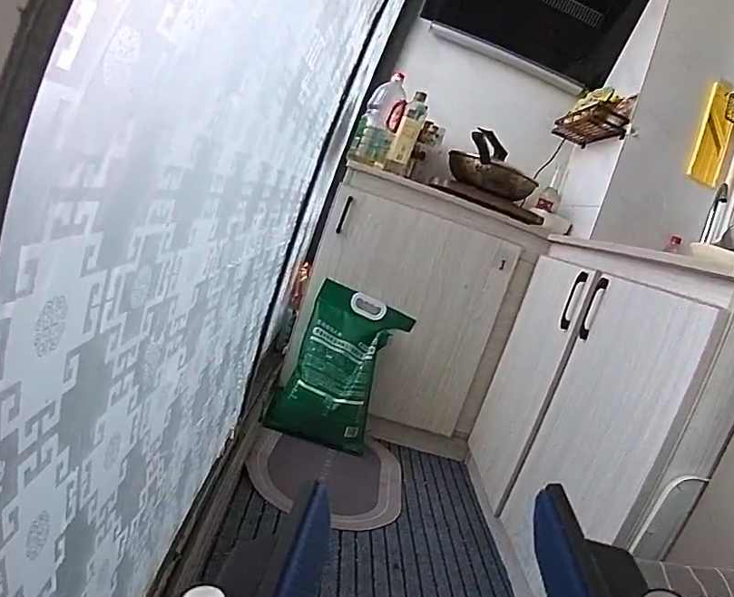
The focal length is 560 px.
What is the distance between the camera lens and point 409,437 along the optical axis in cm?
159.6

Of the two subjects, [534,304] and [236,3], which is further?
[534,304]

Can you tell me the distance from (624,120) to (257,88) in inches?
55.39

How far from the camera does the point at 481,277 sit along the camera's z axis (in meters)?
1.515

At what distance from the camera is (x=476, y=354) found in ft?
5.097

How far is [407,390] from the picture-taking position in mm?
1572

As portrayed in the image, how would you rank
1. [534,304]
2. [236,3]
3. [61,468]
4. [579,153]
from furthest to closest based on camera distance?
[579,153], [534,304], [236,3], [61,468]

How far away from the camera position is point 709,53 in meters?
1.406

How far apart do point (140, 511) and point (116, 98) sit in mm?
370

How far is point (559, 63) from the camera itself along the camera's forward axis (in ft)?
5.968

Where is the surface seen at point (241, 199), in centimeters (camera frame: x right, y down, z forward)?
(-12.3, -9.8, 53.3)

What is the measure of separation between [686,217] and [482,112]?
0.805 m

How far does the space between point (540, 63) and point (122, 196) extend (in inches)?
75.39

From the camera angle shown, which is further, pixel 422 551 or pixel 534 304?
pixel 534 304

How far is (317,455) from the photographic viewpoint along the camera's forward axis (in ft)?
4.471

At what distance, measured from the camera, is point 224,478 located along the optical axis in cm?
94.7

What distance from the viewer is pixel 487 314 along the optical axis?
1.533m

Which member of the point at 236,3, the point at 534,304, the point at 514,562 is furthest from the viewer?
the point at 534,304

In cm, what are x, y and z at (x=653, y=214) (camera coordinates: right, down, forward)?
(84.1, -26.7, 149.1)

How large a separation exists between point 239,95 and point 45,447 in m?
0.275

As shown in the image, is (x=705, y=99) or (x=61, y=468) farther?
(x=705, y=99)

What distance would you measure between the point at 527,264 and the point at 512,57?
862 mm

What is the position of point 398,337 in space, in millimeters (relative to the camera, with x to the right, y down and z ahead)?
(88, 106, 1543)
